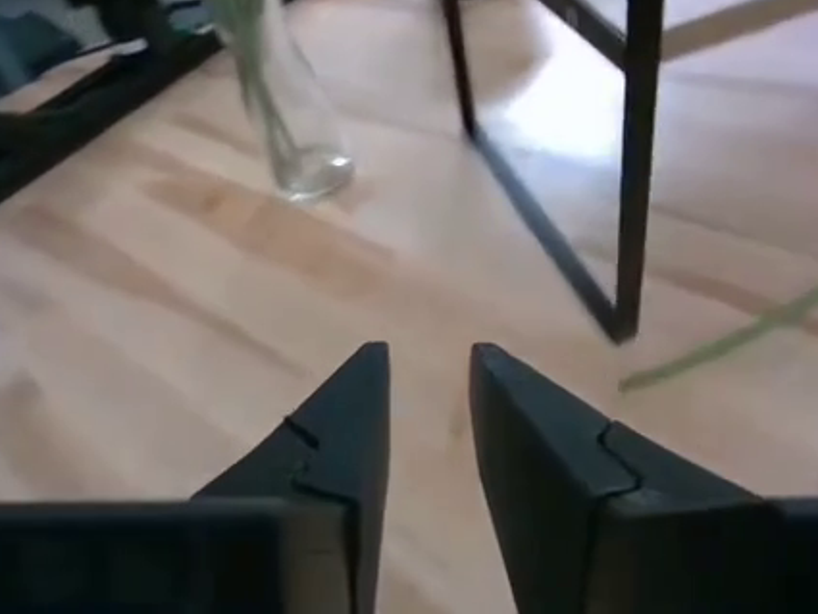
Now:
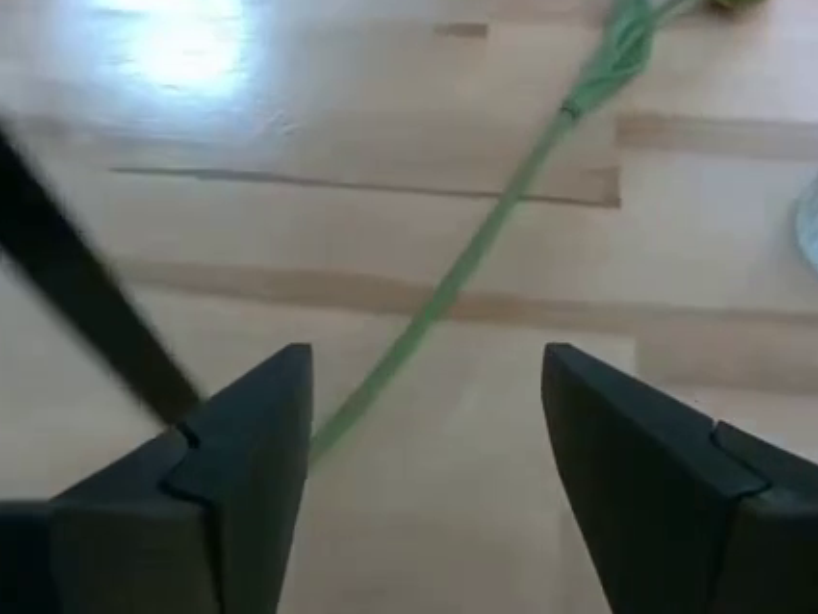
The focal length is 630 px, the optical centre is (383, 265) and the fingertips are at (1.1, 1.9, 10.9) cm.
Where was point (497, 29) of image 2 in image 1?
out of view
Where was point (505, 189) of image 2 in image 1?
out of view
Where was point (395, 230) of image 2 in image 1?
[766, 267]
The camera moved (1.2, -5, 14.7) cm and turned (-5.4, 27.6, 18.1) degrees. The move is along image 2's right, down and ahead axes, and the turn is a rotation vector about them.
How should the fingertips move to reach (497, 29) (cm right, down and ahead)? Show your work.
Same point in image 1: out of view, so can't triangulate
Depth by eye ≈ 24.0 cm
Right of the camera = (x - centre x) * depth / focal length = (497 - 383) * 24.0 / 630 = 4.3 cm
Down from the camera = (y - centre y) * depth / focal length = (29 - 265) * 24.0 / 630 = -9.0 cm
Offset = (right, down, depth) - fingertips = (4.3, -9.0, 24.0) - (1.1, 1.9, 10.9) = (3.2, -10.9, 13.1) cm
Would the fingertips close on that exact spot? no
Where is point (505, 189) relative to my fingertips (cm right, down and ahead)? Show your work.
Same point in image 1: out of view, so can't triangulate
Depth by eye ≈ 19.6 cm
Right of the camera = (x - centre x) * depth / focal length = (505 - 383) * 19.6 / 630 = 3.8 cm
Down from the camera = (y - centre y) * depth / focal length = (189 - 265) * 19.6 / 630 = -2.4 cm
Offset = (right, down, depth) - fingertips = (3.8, -2.4, 19.6) - (1.1, 1.9, 10.9) = (2.7, -4.3, 8.7) cm
Would the fingertips close on that exact spot? no
